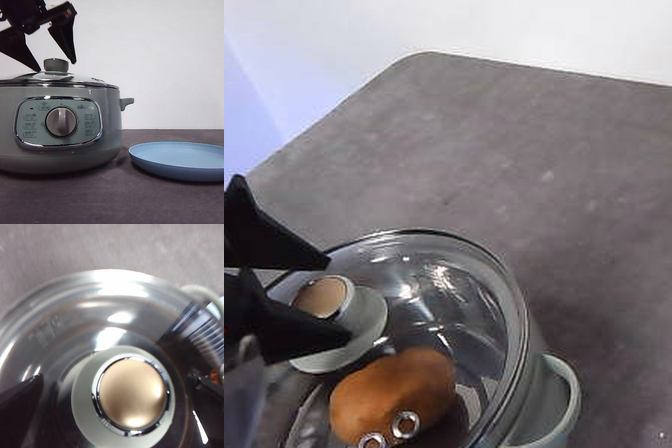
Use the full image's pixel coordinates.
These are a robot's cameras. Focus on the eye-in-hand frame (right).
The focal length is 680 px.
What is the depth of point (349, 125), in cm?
99.3
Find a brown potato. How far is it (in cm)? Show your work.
Pixel: (391, 395)
Endpoints: (335, 434), (451, 363)
Size in the image = √((451 − 335)² + (434 − 363)²) = 136 px
Physical size ≈ 9.5 cm
Depth = focal length × physical size ÷ size in the image = 680 × 9.5 ÷ 136 = 47.5 cm
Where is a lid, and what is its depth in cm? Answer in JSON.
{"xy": [465, 305], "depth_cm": 53.2}
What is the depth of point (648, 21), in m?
0.81
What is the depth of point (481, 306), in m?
0.52
